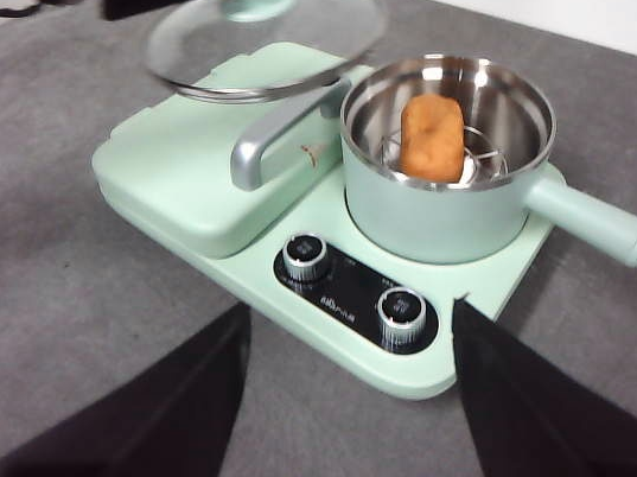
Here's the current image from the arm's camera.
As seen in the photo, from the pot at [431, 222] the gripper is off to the left.
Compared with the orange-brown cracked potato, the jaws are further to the left in the image.
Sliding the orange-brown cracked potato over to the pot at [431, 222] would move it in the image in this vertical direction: down.
